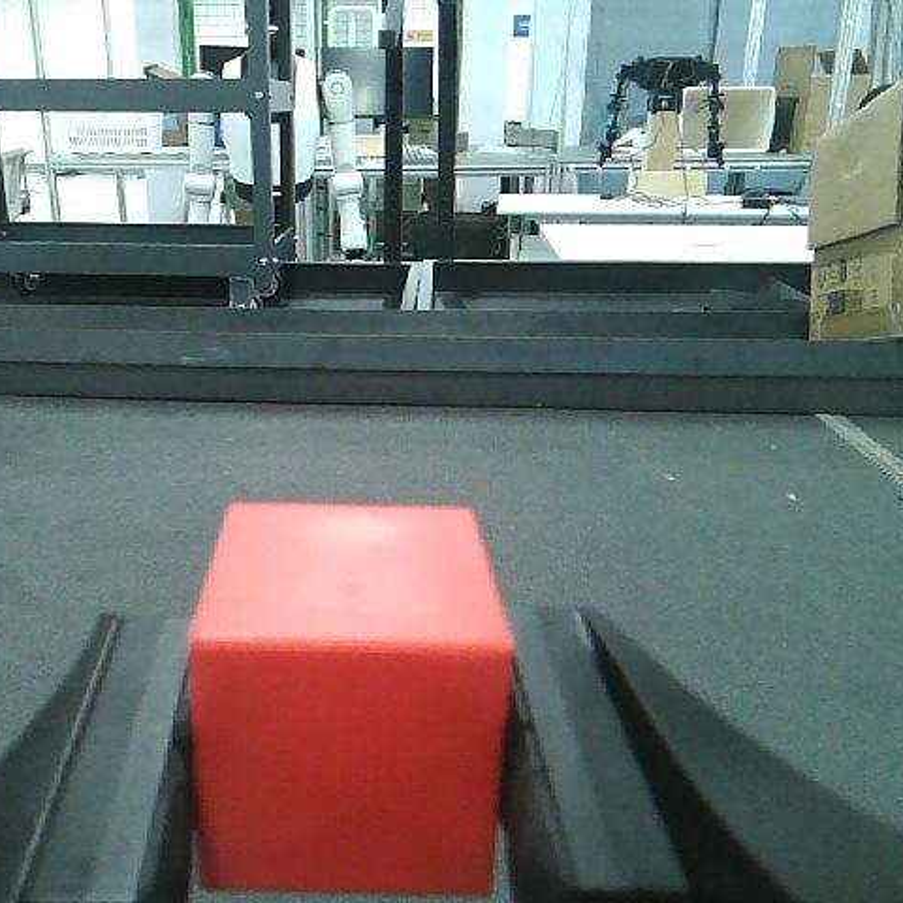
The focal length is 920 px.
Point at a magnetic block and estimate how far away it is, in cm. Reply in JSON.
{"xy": [350, 638], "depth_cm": 9.0}
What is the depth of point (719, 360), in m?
0.920
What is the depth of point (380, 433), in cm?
90.6
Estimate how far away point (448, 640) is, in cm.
9.1
